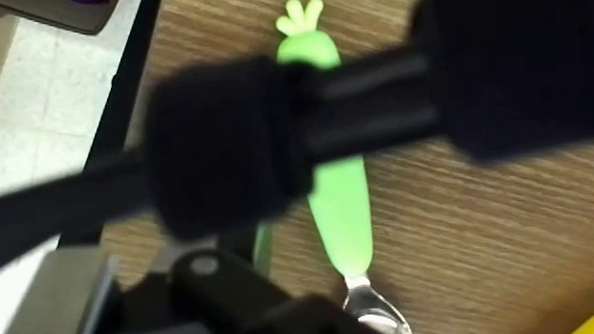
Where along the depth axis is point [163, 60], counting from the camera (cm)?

Estimated at 23.1 centimetres.

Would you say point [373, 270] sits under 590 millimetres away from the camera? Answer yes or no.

yes

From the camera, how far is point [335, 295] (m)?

About 0.268 metres.

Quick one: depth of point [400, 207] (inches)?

It's 10.2 inches away.

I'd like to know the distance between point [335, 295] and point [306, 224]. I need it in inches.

Close to 1.2 inches.

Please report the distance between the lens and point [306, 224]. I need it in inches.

10.1 inches.

